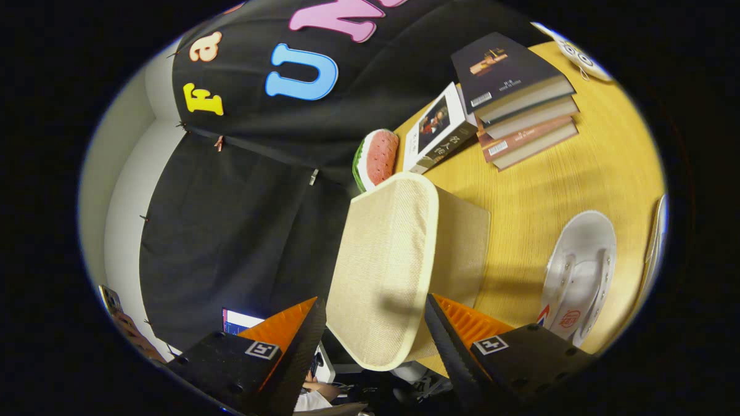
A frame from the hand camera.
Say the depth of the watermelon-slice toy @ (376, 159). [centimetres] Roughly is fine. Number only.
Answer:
61
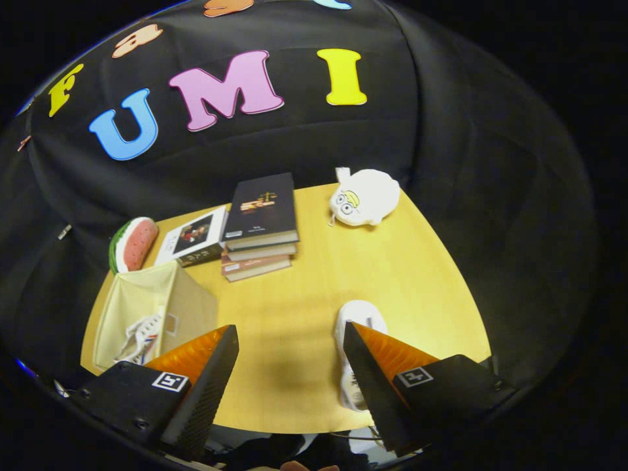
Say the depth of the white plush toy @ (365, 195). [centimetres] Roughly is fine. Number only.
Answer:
52
